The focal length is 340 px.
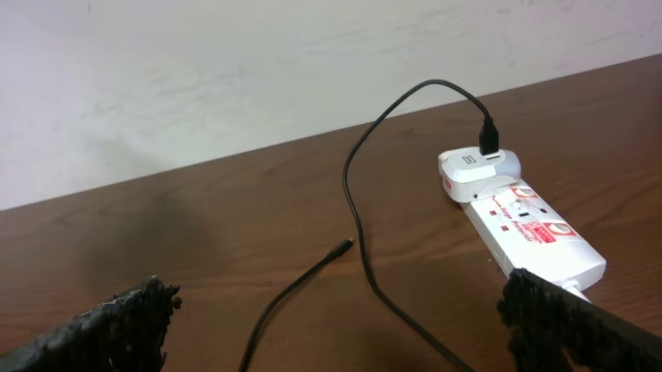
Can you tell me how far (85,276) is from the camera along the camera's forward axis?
0.429 m

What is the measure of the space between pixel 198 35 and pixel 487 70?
1.590ft

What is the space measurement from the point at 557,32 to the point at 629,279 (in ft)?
1.499

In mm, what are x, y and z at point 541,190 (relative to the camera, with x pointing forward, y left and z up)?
(354, -227, -6)

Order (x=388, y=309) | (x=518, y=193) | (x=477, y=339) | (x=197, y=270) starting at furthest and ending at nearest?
1. (x=197, y=270)
2. (x=518, y=193)
3. (x=388, y=309)
4. (x=477, y=339)

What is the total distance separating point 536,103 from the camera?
519 mm

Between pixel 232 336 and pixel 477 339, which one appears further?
pixel 232 336

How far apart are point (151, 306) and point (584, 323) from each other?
9.9 centimetres

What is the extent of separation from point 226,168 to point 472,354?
482 mm

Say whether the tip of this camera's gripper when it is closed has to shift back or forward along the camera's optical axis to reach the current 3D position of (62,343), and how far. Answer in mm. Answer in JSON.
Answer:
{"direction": "back", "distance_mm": 31}

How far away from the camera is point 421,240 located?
1.106ft

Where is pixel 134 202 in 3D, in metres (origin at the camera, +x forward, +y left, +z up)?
(0.574, 0.332, -0.030)

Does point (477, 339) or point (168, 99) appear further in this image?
point (168, 99)

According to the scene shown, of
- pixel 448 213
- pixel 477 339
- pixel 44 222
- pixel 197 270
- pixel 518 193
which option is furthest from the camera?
pixel 44 222

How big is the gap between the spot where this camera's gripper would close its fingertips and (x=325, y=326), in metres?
0.205

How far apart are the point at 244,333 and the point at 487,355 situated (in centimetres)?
19.6

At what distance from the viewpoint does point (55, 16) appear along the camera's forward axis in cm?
51.3

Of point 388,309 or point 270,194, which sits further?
point 270,194

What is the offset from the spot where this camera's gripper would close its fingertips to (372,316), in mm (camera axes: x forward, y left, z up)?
(183, -37, -75)

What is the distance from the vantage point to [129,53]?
542mm

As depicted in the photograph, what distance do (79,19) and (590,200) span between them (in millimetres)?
724

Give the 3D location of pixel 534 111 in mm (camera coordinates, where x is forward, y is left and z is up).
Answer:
(501, -310, 111)

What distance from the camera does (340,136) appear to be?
590 mm

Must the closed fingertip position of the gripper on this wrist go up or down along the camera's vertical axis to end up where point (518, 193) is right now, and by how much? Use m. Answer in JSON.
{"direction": "up", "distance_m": 0.026}

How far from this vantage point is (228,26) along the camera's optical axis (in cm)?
52.5

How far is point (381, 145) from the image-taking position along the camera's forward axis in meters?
0.527

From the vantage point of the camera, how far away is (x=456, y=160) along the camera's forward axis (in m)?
0.338
